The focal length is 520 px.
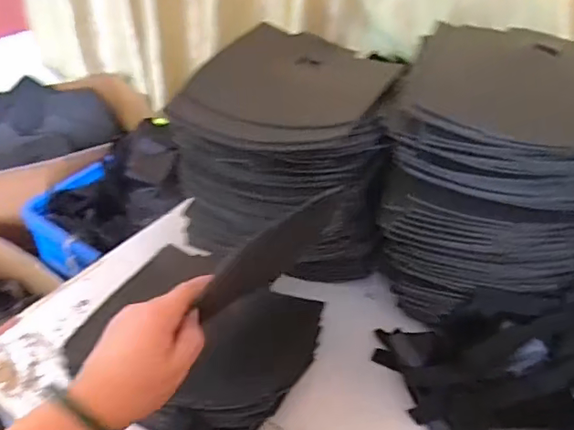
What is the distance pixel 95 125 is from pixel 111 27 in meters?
0.271

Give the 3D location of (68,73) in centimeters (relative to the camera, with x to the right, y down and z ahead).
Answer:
(-68.6, -44.6, 163.4)

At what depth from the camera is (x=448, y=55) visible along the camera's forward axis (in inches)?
22.32

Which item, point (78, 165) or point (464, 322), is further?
point (78, 165)

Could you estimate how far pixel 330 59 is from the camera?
68.6cm

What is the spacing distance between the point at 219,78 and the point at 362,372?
391 millimetres

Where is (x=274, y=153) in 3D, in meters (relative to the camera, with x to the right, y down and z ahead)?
(-0.015, -0.070, 0.591)

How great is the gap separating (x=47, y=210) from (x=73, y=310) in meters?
0.435

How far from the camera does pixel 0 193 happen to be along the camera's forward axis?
1118mm

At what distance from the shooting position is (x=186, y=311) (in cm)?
39.7

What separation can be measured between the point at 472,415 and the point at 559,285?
0.547ft

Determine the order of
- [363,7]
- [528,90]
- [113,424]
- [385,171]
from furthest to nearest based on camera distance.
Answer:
[363,7] → [385,171] → [528,90] → [113,424]

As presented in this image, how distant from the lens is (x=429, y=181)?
55.2 centimetres

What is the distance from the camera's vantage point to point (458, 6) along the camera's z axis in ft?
2.990

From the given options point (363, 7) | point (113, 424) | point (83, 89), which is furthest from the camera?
point (83, 89)

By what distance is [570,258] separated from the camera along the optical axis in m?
0.543

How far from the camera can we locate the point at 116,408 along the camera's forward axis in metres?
0.350

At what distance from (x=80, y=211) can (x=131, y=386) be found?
2.414ft

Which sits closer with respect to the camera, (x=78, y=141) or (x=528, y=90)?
(x=528, y=90)

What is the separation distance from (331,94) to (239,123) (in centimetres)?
16.6

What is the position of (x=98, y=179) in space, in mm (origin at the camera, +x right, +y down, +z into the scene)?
(-401, -75, 1104)

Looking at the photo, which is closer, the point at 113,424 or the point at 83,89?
the point at 113,424

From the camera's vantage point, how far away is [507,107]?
0.563 m
